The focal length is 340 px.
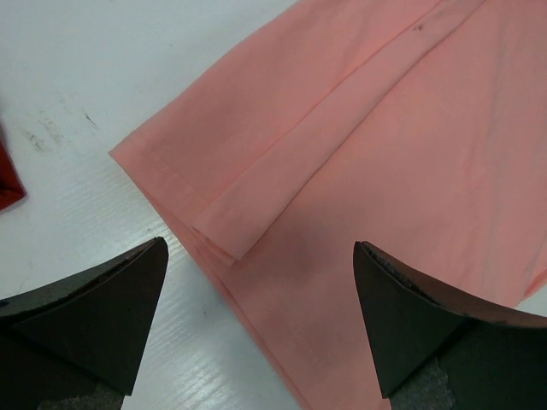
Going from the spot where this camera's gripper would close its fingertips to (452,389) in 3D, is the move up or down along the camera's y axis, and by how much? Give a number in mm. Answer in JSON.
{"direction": "down", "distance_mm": 21}

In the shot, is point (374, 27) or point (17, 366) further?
point (374, 27)

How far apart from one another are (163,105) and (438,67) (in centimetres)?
21.7

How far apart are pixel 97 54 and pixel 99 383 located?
0.764 ft

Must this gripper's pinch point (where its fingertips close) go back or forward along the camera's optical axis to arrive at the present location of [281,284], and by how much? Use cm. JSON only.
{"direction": "forward", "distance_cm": 8.8}

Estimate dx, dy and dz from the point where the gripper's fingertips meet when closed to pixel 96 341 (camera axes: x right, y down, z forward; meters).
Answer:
(-0.042, 0.019, -0.058)

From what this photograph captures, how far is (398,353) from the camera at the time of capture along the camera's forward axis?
3.85 inches

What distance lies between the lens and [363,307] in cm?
13.6

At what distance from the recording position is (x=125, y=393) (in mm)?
110

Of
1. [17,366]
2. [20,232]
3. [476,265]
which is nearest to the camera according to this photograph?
[17,366]

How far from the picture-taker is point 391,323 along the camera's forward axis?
10.3 centimetres

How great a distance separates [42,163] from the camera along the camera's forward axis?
22.9cm

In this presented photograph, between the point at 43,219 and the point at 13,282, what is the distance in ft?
0.15

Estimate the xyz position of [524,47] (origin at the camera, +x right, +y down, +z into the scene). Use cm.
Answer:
(21.1, -13.4, 27.7)

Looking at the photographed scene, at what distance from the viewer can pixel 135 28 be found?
0.25 meters

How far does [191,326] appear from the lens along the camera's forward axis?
230 millimetres

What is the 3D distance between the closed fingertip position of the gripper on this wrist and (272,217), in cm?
8.7

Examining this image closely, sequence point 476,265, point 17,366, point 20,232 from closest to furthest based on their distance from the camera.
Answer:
point 17,366 < point 20,232 < point 476,265

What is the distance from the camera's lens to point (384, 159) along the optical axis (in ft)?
0.83

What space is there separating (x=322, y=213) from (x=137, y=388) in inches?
6.86

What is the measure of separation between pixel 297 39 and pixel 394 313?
0.707ft

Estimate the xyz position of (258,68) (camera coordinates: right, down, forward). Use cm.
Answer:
(-1.0, -10.1, 24.4)

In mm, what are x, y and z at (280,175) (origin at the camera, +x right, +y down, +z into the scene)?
(6, -23, 240)

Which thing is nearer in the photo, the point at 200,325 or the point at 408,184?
the point at 200,325

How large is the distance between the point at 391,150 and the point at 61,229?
0.800ft

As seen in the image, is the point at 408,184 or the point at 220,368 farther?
the point at 408,184

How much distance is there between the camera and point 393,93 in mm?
260
